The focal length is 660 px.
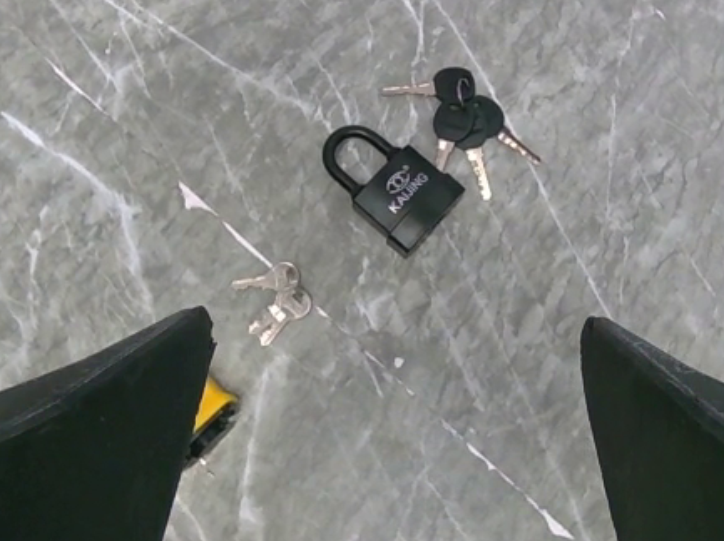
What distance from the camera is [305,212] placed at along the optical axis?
41.7cm

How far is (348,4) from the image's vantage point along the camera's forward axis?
0.447 metres

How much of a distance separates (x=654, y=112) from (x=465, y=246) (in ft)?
0.582

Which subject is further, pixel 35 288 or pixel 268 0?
pixel 268 0

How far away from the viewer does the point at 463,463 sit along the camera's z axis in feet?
1.303

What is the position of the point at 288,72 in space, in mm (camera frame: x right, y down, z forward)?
(-48, -131, 434)

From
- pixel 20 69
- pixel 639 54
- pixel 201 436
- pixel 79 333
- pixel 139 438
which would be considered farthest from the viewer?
pixel 639 54

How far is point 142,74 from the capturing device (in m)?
0.425

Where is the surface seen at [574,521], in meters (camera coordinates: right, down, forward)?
(0.131, 0.155, 0.396)

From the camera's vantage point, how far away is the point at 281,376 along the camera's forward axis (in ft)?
1.305

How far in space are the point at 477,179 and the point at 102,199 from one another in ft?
0.770

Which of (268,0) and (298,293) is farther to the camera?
(268,0)

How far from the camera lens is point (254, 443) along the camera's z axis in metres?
0.389

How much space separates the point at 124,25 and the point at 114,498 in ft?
1.287

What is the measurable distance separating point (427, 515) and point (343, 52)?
301 millimetres

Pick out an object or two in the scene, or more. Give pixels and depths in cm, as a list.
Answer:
- black padlock (410, 202): 39.7 cm
- bare metal keys (278, 301): 40.4 cm
- black-headed keys (467, 124): 42.4 cm

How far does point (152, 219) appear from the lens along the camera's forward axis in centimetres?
40.8

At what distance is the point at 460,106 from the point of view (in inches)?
16.79
